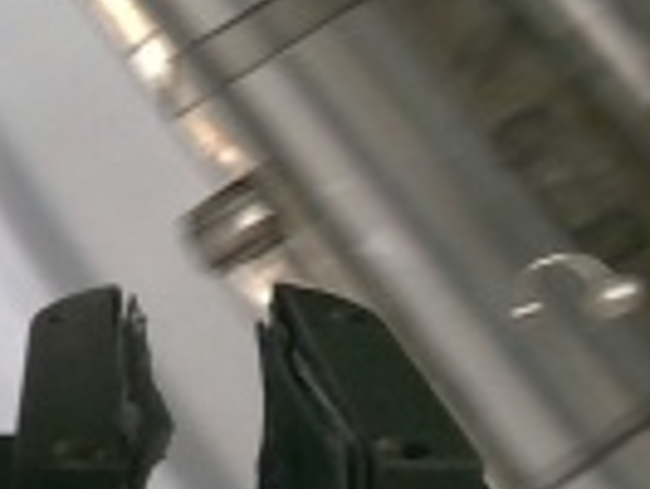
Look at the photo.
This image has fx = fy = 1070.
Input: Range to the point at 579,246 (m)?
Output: Close to 0.241 m.
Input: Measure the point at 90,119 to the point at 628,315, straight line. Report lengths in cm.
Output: Looks like 12.1 cm.
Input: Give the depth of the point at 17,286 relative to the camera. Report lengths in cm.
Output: Somewhere near 21.7 cm.
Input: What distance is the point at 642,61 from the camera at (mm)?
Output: The point at 642,61 sits about 258 mm away.
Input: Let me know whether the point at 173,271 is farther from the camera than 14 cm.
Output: Yes
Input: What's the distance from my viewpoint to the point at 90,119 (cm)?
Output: The point at 90,119 sits about 23.2 cm away.
